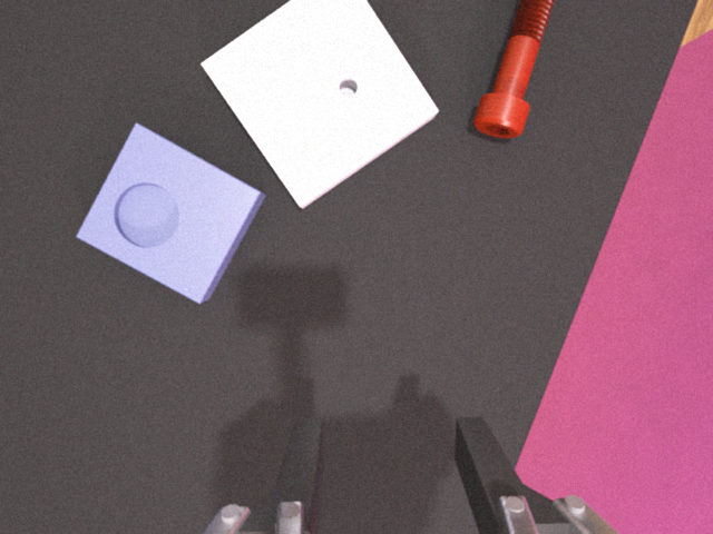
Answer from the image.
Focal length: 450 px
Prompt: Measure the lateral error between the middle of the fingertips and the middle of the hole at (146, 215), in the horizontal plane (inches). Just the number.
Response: 5.5

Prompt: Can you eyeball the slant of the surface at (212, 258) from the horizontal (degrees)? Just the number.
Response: 0

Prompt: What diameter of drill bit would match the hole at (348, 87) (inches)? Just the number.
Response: 0.4

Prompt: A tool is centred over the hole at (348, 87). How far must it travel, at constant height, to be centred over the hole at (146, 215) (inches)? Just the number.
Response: 4.7

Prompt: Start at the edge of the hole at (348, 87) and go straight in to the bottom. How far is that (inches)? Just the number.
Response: 0.5

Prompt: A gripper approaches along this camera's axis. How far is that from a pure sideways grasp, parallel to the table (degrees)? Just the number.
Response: 86

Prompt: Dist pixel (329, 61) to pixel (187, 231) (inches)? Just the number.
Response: 4.3

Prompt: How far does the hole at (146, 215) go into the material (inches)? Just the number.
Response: 0.2

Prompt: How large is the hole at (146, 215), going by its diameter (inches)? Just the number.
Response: 1.3

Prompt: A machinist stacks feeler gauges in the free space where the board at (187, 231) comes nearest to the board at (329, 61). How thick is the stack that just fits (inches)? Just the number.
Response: 0.5

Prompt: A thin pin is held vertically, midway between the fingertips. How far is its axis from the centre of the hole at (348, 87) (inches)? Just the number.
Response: 5.8

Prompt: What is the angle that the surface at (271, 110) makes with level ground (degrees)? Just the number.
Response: 0

